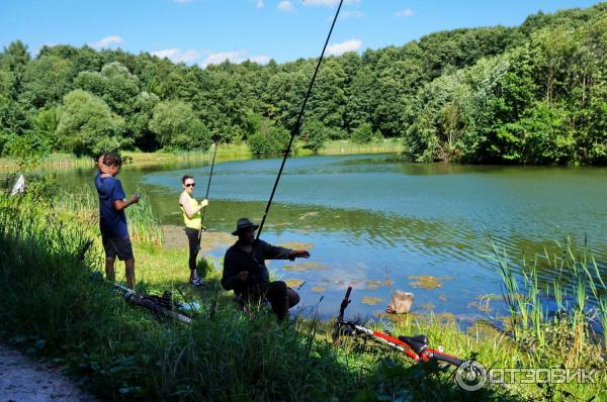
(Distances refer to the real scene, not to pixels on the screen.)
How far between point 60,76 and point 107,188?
246 ft

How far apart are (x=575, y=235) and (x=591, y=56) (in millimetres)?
24980

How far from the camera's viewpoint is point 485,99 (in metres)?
36.5

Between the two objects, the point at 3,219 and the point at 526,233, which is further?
the point at 526,233

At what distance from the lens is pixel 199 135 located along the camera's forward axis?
55031mm

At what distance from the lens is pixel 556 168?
31.4m

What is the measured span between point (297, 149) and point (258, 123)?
28.8 ft

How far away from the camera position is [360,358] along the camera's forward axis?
4254 millimetres

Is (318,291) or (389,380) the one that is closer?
(389,380)

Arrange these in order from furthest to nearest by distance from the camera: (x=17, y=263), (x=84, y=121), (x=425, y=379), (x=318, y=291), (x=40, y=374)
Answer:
1. (x=84, y=121)
2. (x=318, y=291)
3. (x=17, y=263)
4. (x=40, y=374)
5. (x=425, y=379)

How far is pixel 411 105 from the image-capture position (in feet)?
144

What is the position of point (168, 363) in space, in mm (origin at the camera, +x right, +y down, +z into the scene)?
(-792, 953, 2869)

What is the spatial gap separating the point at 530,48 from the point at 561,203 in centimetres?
2099

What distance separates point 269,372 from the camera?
9.51 ft

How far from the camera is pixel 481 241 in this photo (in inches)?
492

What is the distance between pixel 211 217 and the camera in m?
18.2

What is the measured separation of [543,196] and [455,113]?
21.0m

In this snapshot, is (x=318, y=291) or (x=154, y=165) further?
(x=154, y=165)

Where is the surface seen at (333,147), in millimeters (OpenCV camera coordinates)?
(4452, -7922, 72938)

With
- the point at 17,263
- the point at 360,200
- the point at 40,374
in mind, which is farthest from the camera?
the point at 360,200

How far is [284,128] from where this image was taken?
7769cm

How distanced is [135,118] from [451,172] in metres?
44.6

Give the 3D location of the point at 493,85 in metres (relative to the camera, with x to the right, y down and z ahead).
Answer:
(13.99, -8.54, 36.06)
